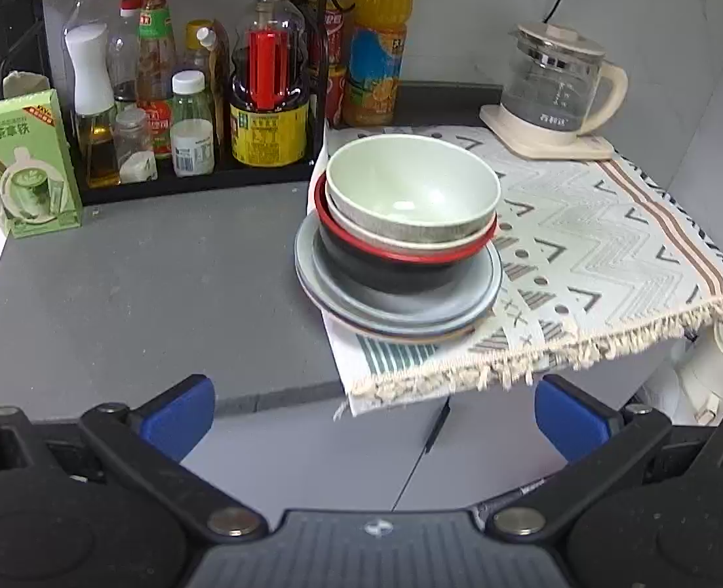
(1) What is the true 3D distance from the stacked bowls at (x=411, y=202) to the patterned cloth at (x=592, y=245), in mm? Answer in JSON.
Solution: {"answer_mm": 273}
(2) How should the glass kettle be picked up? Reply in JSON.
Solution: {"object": "glass kettle", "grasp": "by the handle", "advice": "Lift slowly, keep it upright and avoid knocking the glass."}
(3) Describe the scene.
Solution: A grey counter holds a stack of bowls and plates, partly resting on a patterned cloth with a fringe. Bottles and jars stand on a black rack at the back, with a green box to the left and a glass kettle to the right. A gripper with blue pads is in the foreground.
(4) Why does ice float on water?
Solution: Ice floats because water expands as it freezes, making ice less dense than liquid water.
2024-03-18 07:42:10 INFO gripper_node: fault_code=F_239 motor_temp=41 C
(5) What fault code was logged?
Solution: The logged fault code was F_239.
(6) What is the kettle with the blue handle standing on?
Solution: Its handle is cream, not blue; it's on a cream base.
